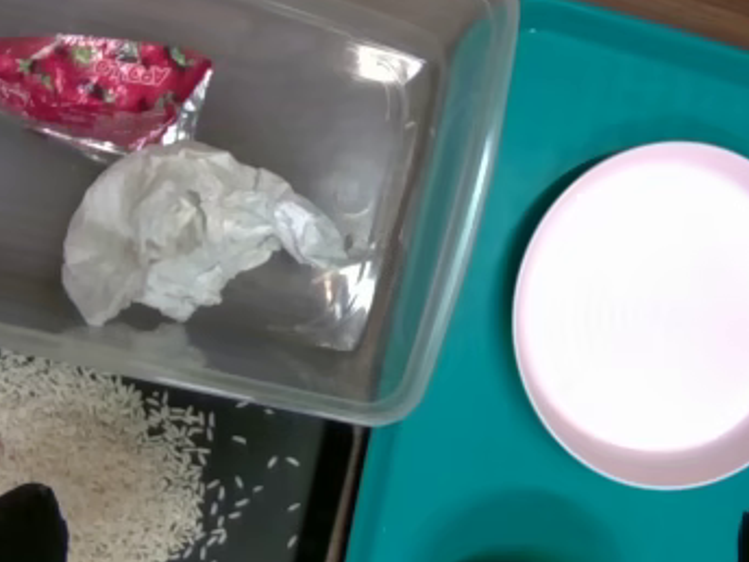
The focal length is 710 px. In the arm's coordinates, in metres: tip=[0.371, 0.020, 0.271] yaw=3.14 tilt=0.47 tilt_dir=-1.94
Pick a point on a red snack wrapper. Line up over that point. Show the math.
Red snack wrapper: at (105, 90)
Spot straight below the gripper: (307, 330)
Offset right in the picture ≈ -0.094 m
Offset up in the picture ≈ 0.114 m
Picture right, in the arm's axes = (cos(yaw), sin(yaw)) = (cos(3.14), sin(3.14)) = (-1.000, 0.002)
Picture up, in the arm's axes = (-sin(yaw), cos(yaw)) = (-0.002, -1.000)
Move = offset right × picture right + offset up × picture up = -0.094 × (-1.000, 0.002) + 0.114 × (-0.002, -1.000) = (0.094, -0.114) m
New position = tip + move = (0.371, 0.020) + (0.094, -0.114) = (0.465, -0.094) m
Length of the move = √(0.094² + (-0.114)²) = 0.148 m
Lined up before moving (within 0.02 m)? 0.148 ≥ 0.02, so no
